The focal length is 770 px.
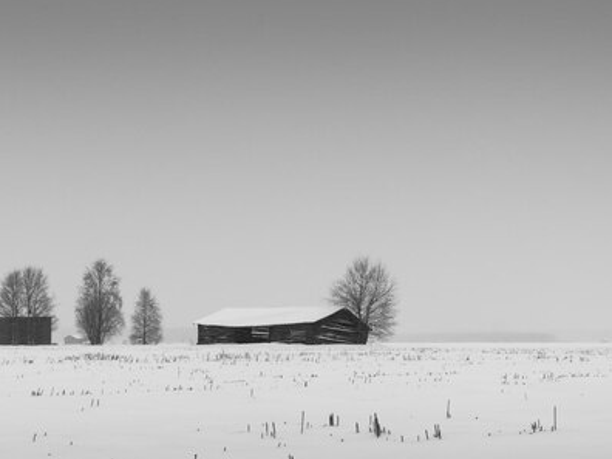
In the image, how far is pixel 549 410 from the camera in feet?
49.5

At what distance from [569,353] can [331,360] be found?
20594 millimetres

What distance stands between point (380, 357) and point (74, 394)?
26.0m

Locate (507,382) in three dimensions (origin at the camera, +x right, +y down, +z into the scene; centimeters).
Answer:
(577, 440, 2238)

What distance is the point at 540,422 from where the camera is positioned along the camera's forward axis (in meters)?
13.1

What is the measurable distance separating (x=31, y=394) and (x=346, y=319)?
6184 cm

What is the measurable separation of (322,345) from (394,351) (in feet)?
49.3

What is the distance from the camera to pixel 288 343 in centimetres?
7187

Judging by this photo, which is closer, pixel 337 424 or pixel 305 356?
pixel 337 424

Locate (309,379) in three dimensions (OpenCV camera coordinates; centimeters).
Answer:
(11, 462, 2373)

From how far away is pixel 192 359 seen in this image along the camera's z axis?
38933 millimetres

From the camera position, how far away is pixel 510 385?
21.1 metres

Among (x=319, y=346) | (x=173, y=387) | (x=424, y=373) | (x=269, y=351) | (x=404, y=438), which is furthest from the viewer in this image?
(x=319, y=346)

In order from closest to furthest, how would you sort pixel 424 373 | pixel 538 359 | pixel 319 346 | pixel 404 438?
pixel 404 438 < pixel 424 373 < pixel 538 359 < pixel 319 346

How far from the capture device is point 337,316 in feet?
252

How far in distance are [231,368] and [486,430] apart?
18.5 m

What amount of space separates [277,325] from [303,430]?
62369 millimetres

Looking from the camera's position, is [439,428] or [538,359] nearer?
[439,428]

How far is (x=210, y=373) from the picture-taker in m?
26.5

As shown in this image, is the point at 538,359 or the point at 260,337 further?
the point at 260,337

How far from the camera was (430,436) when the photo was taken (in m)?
11.6

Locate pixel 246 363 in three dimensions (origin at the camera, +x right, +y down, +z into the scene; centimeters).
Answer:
(-260, 588, 3349)

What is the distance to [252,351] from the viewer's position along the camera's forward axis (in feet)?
177
